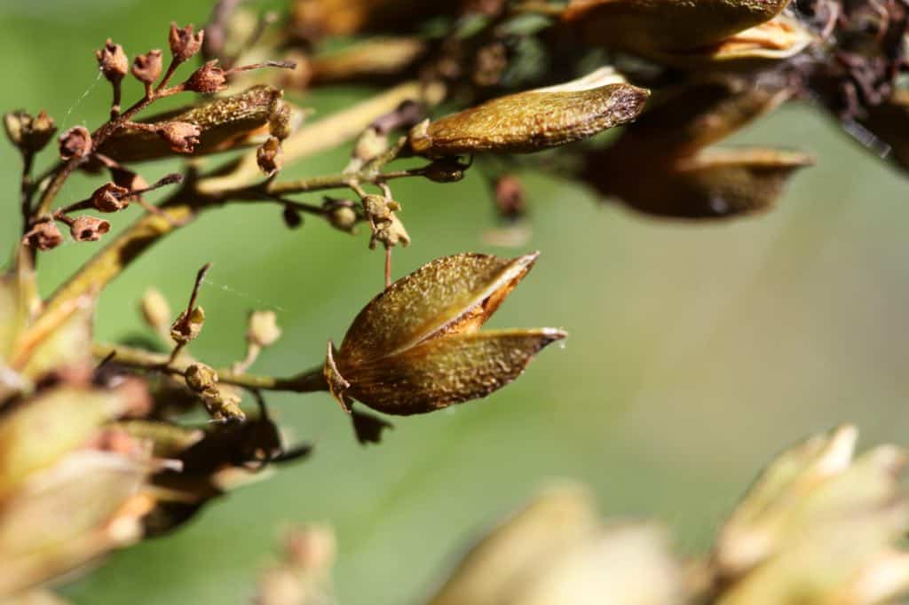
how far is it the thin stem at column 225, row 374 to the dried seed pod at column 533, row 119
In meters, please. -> Around 0.023m.
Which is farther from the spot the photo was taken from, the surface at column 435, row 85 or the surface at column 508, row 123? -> The surface at column 435, row 85.
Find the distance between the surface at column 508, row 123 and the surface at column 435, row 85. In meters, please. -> Around 0.028m.
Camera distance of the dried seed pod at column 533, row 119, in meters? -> Around 0.098m.
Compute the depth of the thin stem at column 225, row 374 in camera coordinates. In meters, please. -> Around 0.101m.
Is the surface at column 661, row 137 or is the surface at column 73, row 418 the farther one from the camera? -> The surface at column 661, row 137.
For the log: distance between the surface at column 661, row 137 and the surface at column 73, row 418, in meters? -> Around 0.053m.
